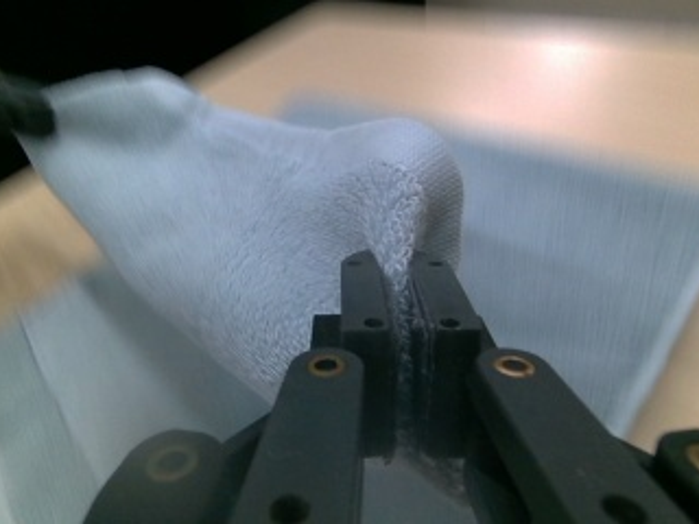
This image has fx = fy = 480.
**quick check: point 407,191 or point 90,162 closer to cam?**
point 407,191

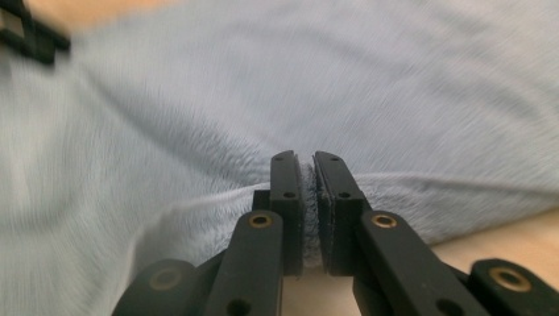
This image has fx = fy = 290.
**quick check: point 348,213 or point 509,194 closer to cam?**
point 348,213

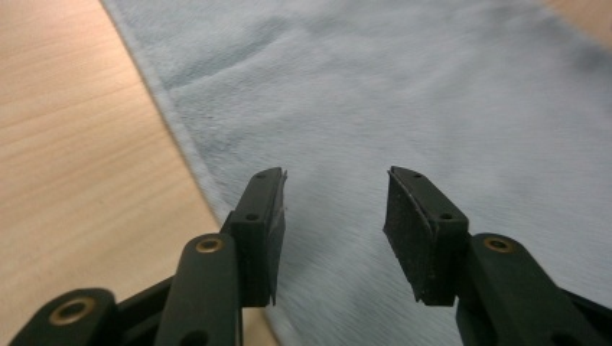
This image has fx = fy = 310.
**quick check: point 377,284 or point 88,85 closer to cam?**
point 377,284

